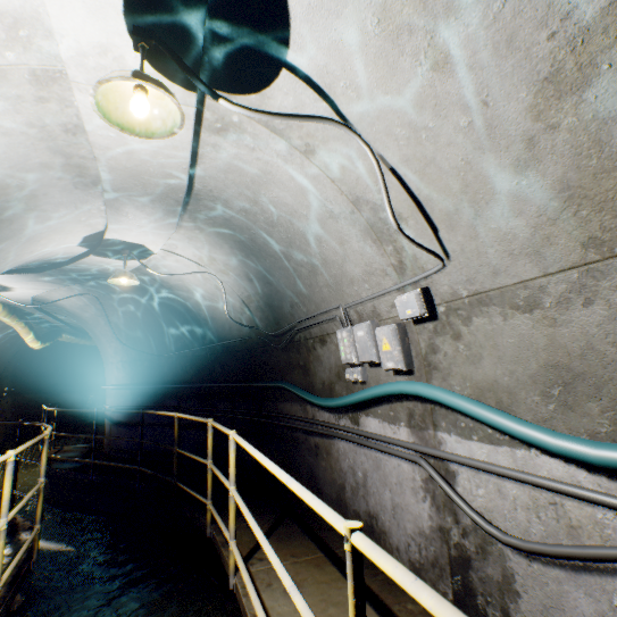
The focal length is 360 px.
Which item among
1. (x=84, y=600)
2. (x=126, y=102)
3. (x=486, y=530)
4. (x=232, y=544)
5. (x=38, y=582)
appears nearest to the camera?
(x=126, y=102)

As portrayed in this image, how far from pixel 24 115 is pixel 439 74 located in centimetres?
294

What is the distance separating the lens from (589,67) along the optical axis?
1473 mm

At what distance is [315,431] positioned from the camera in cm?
472

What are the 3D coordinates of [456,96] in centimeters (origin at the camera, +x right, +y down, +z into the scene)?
(78, -112, 191)

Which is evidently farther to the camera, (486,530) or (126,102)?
(486,530)

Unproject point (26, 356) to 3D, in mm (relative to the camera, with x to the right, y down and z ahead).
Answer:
(-11754, 1988, 15096)

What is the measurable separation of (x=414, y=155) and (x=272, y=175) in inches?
58.7

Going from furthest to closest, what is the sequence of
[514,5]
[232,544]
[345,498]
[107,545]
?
1. [107,545]
2. [345,498]
3. [232,544]
4. [514,5]

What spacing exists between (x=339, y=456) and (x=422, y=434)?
1.67 metres

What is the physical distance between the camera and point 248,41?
7.29 feet

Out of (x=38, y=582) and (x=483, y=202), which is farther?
(x=38, y=582)

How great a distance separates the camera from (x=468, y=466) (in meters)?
2.49

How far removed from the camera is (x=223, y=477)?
3.83 m

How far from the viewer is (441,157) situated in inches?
86.3

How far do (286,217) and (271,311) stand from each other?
7.06ft

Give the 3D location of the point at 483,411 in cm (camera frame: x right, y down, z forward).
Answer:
(108, 64, 227)

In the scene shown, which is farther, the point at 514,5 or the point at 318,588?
the point at 318,588

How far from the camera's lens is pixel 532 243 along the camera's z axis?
199 cm

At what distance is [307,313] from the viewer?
488 centimetres

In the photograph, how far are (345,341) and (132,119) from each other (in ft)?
8.91

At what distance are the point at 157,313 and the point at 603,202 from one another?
25.6 feet

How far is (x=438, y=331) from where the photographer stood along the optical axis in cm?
280
